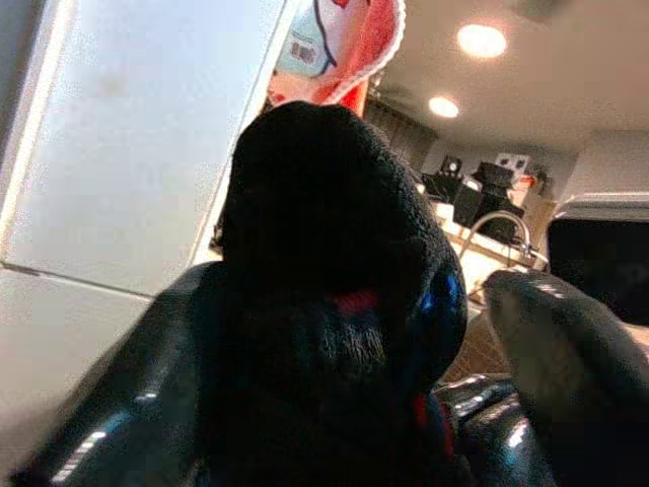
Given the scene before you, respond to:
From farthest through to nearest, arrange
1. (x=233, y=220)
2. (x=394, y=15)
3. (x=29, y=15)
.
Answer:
(x=394, y=15) → (x=29, y=15) → (x=233, y=220)

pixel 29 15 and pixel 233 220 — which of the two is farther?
pixel 29 15

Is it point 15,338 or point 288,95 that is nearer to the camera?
point 15,338

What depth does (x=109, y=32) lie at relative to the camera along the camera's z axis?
27.6 cm

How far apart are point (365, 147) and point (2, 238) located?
0.307 m

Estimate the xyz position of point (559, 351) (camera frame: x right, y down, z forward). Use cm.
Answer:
(4.0, 1.9, 7.1)

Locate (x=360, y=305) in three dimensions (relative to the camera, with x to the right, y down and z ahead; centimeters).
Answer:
(0.7, 1.2, 8.3)

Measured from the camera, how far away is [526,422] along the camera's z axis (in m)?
0.081

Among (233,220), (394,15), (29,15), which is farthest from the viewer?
(394,15)

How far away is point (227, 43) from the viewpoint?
1.015 ft

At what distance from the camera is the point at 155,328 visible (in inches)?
2.71

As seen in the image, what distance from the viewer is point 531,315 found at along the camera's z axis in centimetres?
8.0

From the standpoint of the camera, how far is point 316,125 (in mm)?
91

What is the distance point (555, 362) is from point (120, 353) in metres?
0.073

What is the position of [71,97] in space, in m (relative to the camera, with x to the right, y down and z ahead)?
(-0.174, -0.100, 0.279)

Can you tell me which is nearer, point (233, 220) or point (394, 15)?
point (233, 220)

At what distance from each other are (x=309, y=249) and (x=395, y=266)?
0.068 ft

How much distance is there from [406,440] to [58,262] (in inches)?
12.44

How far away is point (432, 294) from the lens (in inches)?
3.28

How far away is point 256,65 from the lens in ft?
1.058

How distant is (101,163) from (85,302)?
0.364 feet

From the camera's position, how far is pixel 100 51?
27.7cm

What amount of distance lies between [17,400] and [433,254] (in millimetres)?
382
